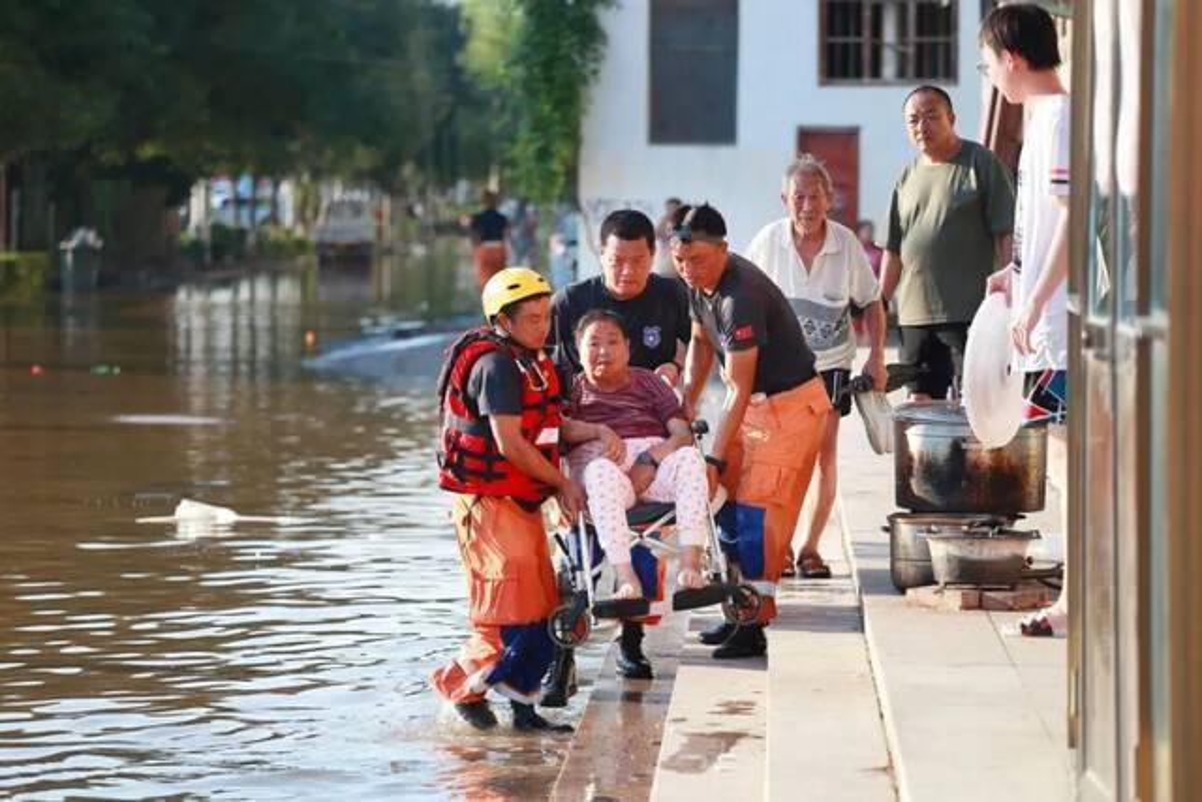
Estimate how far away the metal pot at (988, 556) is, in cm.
1448.7
